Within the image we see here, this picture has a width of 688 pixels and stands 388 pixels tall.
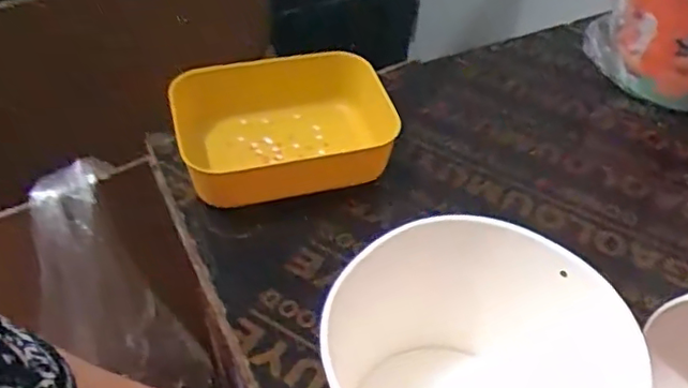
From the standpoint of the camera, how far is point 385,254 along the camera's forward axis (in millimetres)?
416

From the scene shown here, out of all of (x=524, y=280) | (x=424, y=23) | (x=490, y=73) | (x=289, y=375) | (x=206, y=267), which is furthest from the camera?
(x=424, y=23)

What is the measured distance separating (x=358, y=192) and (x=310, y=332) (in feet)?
0.494

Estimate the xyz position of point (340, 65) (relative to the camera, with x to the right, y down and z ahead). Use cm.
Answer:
(-0.4, -12.9, 64.5)

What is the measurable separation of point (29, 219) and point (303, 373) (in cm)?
42.1

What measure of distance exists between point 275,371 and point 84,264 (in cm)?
36.8

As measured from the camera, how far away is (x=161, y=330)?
31.07 inches

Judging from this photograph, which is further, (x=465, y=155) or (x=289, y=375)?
(x=465, y=155)

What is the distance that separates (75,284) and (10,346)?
1.498ft

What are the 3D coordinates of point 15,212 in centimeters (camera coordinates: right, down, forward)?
(-36.4, 2.1, 70.9)

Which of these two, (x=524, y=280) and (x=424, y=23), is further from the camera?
(x=424, y=23)

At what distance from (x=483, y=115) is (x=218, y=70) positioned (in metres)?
0.279

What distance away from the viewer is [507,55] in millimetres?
747

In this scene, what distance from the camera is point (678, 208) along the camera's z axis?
1.887 feet

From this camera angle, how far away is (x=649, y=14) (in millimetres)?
663

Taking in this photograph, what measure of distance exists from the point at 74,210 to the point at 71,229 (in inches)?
0.87

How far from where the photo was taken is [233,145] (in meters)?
0.627

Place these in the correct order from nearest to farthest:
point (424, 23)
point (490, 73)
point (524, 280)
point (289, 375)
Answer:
point (524, 280)
point (289, 375)
point (490, 73)
point (424, 23)

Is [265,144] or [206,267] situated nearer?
[206,267]

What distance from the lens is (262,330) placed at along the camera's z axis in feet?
1.582

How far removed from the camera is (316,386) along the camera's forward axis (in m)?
0.451

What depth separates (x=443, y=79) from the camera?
2.373ft

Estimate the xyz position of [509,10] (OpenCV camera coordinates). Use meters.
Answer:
(0.367, -0.407, 1.418)
